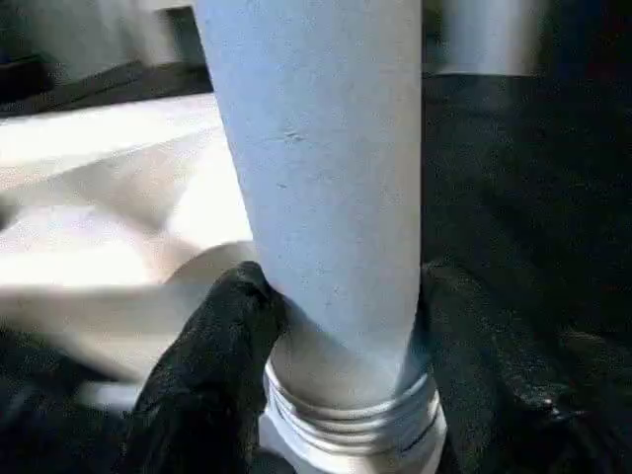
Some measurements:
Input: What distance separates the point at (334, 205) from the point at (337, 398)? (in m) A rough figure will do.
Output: Close to 0.05 meters.
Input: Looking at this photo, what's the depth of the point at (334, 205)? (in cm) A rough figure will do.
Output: Somewhere near 7 centimeters.
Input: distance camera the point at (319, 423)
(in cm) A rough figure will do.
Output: I'd say 10 centimeters.
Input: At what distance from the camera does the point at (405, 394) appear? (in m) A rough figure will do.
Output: Roughly 0.10 meters from the viewpoint.
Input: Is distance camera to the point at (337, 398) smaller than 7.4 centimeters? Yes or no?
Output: No.
